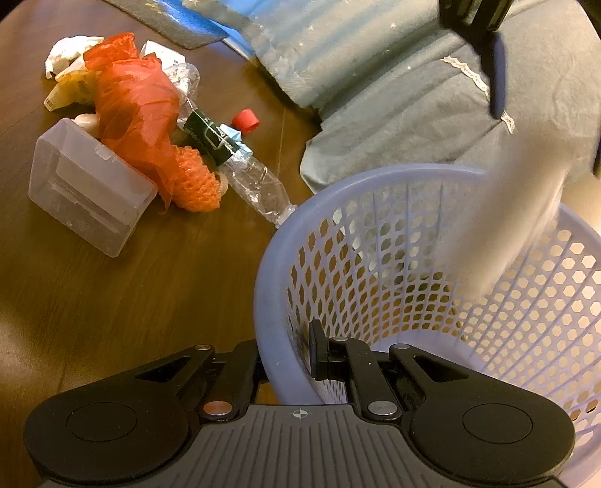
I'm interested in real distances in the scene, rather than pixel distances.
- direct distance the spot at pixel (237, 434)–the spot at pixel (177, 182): 19.4 centimeters
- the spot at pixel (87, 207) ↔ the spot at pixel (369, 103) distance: 53.5 centimeters
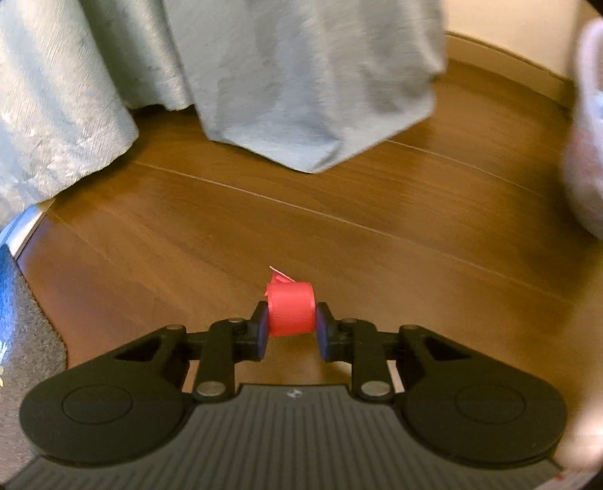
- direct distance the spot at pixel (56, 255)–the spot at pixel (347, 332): 40.9 centimeters
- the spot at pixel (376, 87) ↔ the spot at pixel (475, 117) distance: 18.9 centimeters
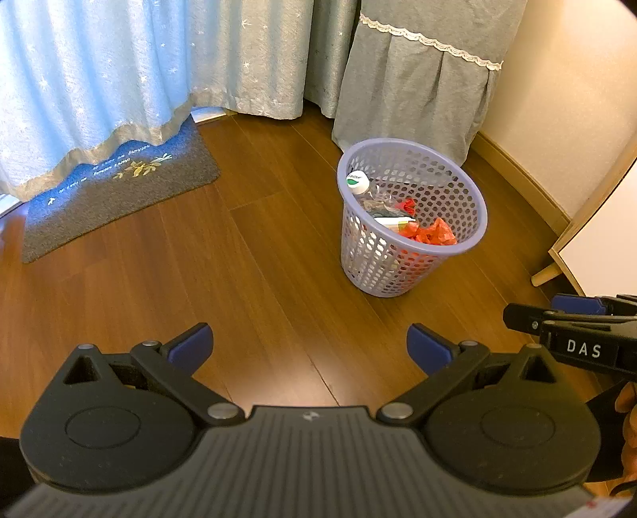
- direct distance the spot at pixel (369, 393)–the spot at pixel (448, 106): 61.4 centimeters
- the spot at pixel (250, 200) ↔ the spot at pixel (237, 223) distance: 7.2 centimeters
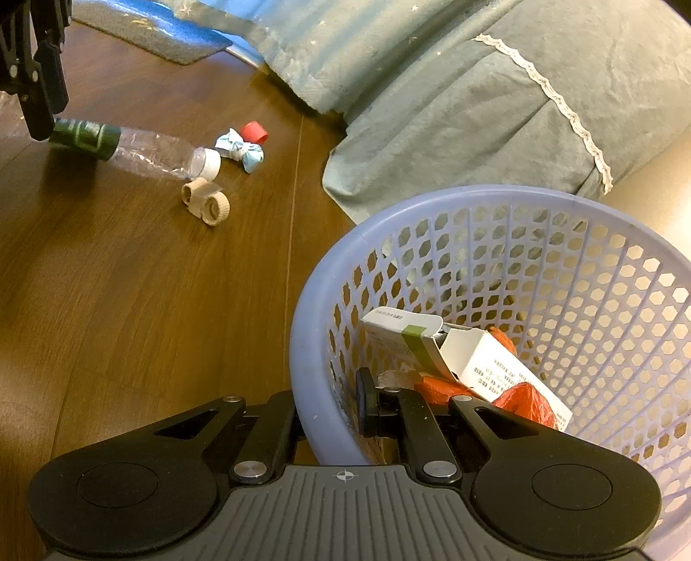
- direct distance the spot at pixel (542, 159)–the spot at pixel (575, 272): 28.0 centimeters
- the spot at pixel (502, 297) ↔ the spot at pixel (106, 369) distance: 26.4 centimeters
